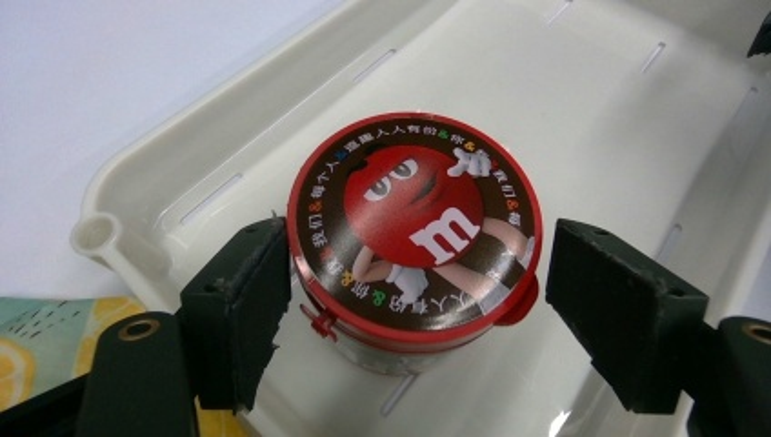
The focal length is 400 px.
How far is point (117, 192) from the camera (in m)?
0.15
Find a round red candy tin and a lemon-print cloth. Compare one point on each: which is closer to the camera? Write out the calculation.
Round red candy tin: pixel (415, 213), depth: about 8.3 cm
Lemon-print cloth: pixel (51, 330), depth: about 11.3 cm
Depths: 8.3 < 11.3
Closer to the camera: round red candy tin
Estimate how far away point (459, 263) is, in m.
0.08
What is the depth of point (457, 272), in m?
0.08
